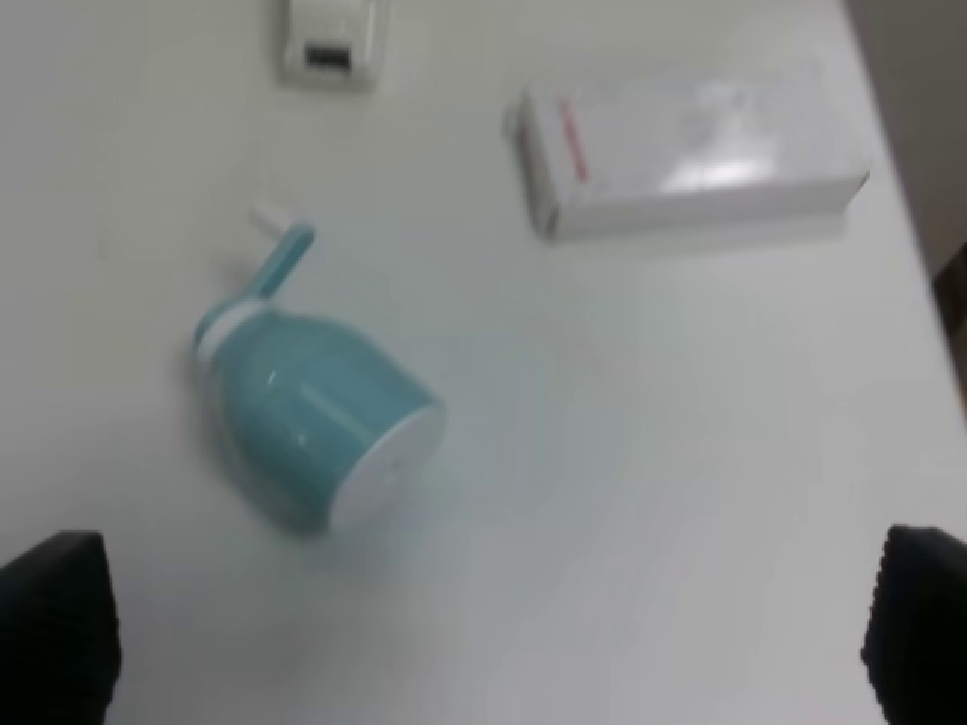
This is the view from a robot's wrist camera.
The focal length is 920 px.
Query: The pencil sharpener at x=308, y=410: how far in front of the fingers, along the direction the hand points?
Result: Close to 17.1 cm.
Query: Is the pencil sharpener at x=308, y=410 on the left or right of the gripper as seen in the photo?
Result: Left, no doubt.
